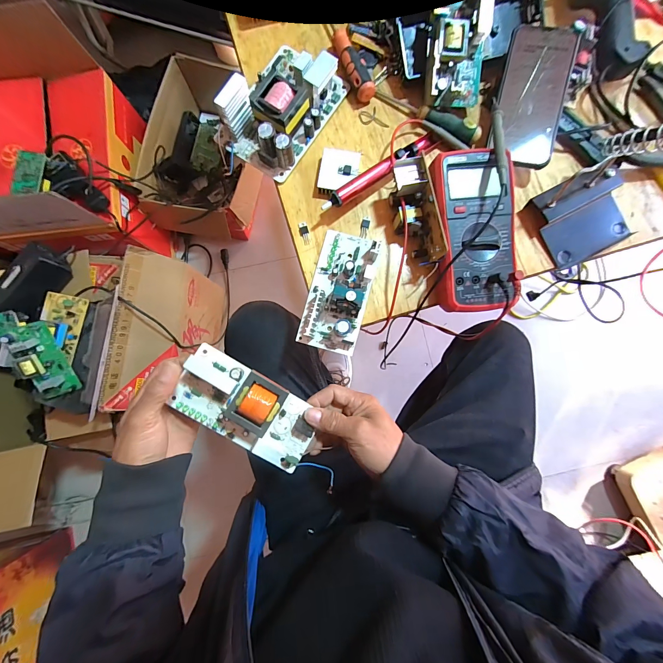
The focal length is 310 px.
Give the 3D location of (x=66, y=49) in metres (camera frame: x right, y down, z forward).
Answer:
(-0.555, -0.590, 0.651)

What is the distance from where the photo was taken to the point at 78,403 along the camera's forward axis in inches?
21.63

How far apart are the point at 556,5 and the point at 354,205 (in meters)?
0.400

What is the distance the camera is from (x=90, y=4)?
0.826m

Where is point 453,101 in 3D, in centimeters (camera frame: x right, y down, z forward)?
(15.6, -29.4, 39.8)

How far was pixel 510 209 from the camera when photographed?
352 mm

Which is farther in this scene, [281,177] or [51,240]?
[51,240]

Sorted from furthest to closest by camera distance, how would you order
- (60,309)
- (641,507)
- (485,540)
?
(641,507), (60,309), (485,540)

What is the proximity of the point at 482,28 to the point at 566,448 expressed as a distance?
101.4cm

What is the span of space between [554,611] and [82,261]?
2.937ft

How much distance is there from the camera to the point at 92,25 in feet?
2.817

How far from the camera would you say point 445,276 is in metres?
0.361

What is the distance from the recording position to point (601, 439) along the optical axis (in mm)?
897

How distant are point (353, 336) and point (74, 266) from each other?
2.065 ft

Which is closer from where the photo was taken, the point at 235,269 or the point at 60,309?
the point at 60,309

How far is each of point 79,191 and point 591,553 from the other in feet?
3.245

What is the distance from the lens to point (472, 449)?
0.473 m

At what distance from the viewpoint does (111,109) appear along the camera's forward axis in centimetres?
72.5

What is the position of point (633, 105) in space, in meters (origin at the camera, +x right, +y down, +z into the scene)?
(0.402, -0.300, 0.414)

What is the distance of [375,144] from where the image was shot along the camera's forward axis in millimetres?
410

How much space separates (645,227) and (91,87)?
108.9 cm

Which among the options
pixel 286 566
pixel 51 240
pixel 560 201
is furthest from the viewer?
pixel 51 240
